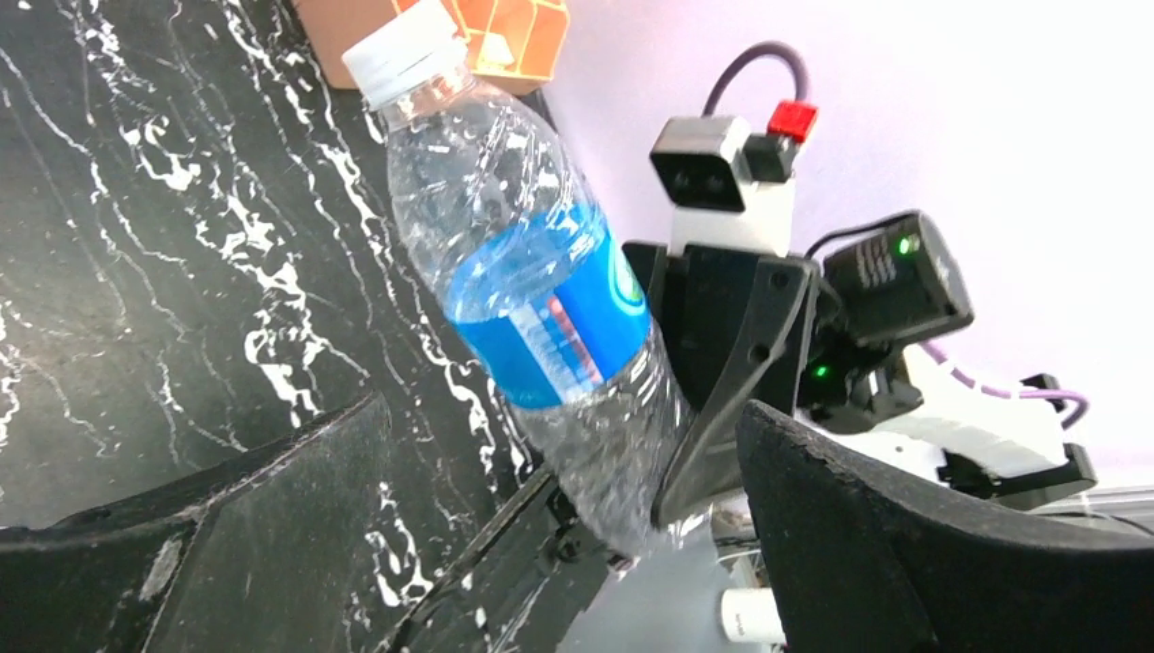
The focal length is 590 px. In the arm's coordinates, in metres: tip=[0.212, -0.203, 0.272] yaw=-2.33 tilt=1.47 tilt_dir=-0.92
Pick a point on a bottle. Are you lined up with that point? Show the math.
Bottle: pixel (515, 250)
Where the gripper would land if it went straight down: (99, 516)
Offset right in the picture: about -0.011 m, ignoring height (the point only appears right of the landing spot because of the viewpoint)
Offset up in the picture: about 0.046 m
Picture right, in the arm's axes = (cos(yaw), sin(yaw)) = (cos(-2.33), sin(-2.33)) = (-0.688, -0.725)
Picture up, in the arm's axes = (-sin(yaw), cos(yaw)) = (0.725, -0.688)
Move = offset right * picture right + offset up * picture up = -0.011 * (-0.688, -0.725) + 0.046 * (0.725, -0.688) = (0.041, -0.024) m
Goal = tip + move = (0.212, -0.203) + (0.041, -0.024) = (0.253, -0.227) m
Distance to move = sqrt(0.041^2 + (-0.024)^2) = 0.048 m
Lined up (within 0.02 m)? 0.048 >= 0.02, so no
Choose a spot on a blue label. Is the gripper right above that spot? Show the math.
Blue label: pixel (566, 339)
Where the gripper would land if it went straight down: (99, 516)
Offset right in the picture: about 0.016 m
Offset up in the picture: about 0.029 m
Picture right, in the arm's axes = (cos(yaw), sin(yaw)) = (cos(-2.33), sin(-2.33)) = (-0.688, -0.725)
Picture up, in the arm's axes = (-sin(yaw), cos(yaw)) = (0.725, -0.688)
Move = offset right * picture right + offset up * picture up = 0.016 * (-0.688, -0.725) + 0.029 * (0.725, -0.688) = (0.010, -0.032) m
Goal = tip + move = (0.212, -0.203) + (0.010, -0.032) = (0.222, -0.235) m
Distance to move = sqrt(0.010^2 + (-0.032)^2) = 0.034 m
Lined up (within 0.02 m)? 0.034 >= 0.02, so no
